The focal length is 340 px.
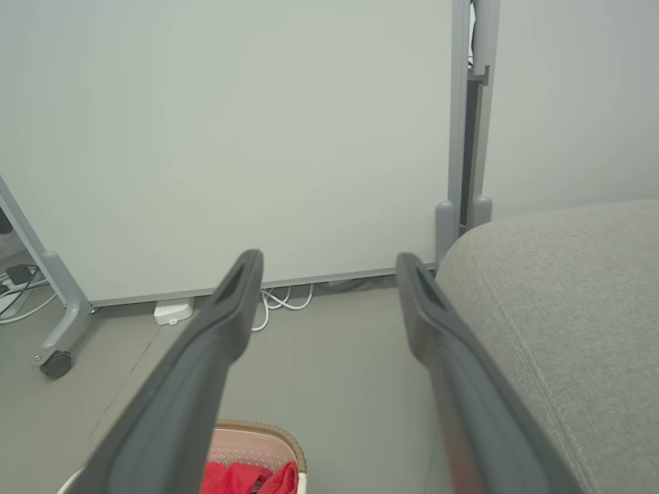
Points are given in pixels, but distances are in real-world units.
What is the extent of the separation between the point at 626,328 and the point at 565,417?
0.089 m

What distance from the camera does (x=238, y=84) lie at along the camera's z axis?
609 mm

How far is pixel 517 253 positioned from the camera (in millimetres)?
364

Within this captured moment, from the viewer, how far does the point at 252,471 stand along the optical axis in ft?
1.483

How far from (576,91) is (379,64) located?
0.367m

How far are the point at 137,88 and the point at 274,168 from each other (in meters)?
0.287

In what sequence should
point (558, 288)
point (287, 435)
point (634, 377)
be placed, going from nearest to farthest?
point (634, 377) → point (558, 288) → point (287, 435)

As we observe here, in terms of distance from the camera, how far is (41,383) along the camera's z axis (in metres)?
0.776

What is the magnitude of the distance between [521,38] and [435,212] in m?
0.350

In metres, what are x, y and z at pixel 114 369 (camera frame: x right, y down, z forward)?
(-0.505, 0.287, 0.779)

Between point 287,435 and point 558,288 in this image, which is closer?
point 558,288

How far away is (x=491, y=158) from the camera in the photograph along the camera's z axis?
677 millimetres

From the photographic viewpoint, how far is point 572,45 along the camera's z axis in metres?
0.556

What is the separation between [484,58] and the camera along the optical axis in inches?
22.78

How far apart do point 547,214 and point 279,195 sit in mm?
496

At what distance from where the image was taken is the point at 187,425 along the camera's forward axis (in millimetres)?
60

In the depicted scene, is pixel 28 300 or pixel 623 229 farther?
pixel 28 300

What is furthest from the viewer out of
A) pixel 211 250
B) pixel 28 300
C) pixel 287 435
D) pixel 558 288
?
pixel 28 300

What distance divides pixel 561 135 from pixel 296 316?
0.698 meters

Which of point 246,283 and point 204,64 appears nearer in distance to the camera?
point 246,283

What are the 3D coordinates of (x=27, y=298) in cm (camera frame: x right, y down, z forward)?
(-102.9, 17.5, 111.7)

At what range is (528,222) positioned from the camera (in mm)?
415

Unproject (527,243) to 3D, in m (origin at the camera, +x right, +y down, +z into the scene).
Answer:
(0.222, -0.003, 0.372)
